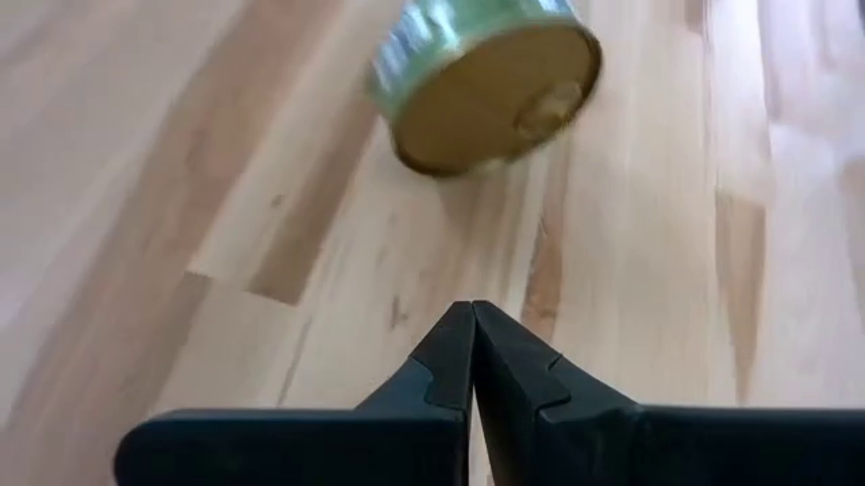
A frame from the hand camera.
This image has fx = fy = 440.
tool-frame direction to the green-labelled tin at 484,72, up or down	up
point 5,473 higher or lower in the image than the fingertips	lower
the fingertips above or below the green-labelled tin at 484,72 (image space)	below
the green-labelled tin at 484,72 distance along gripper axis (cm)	7.5
